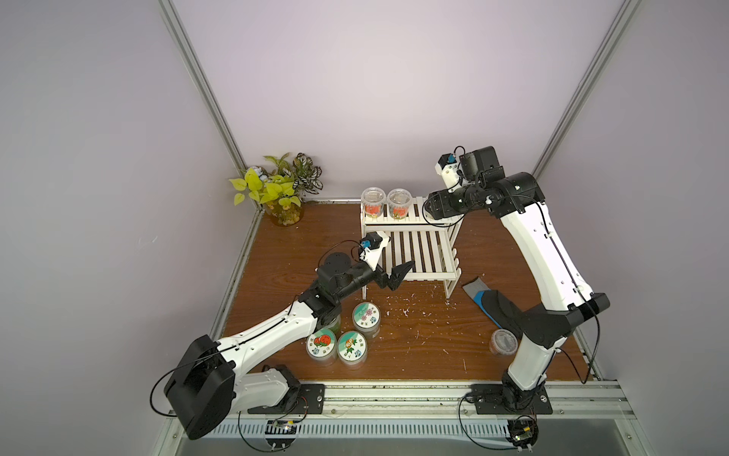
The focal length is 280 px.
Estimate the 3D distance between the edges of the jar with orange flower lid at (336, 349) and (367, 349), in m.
0.09
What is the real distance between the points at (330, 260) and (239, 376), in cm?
25.2
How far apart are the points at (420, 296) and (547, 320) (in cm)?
50.2
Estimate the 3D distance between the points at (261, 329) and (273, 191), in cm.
57.5
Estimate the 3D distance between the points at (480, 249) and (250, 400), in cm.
88.7
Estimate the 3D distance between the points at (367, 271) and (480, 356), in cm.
47.2
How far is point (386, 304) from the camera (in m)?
0.93
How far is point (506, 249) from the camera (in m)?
1.08
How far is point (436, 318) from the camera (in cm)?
89.3
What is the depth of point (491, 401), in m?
0.74
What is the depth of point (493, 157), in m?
0.53
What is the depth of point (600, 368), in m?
0.84
